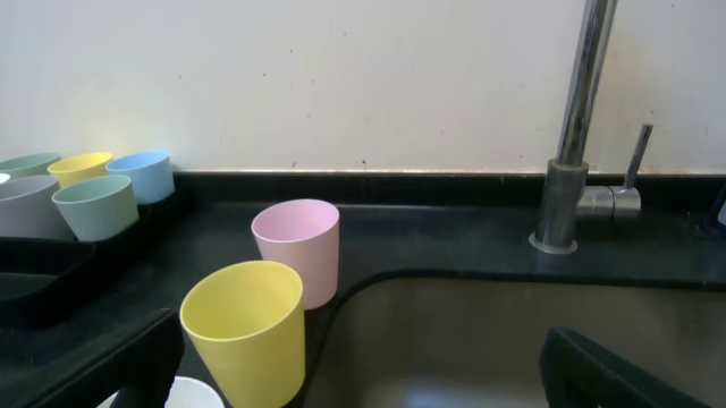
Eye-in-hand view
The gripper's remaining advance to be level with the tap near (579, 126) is 0.274 m.
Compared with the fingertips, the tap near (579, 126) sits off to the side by 0.198 m to the right.
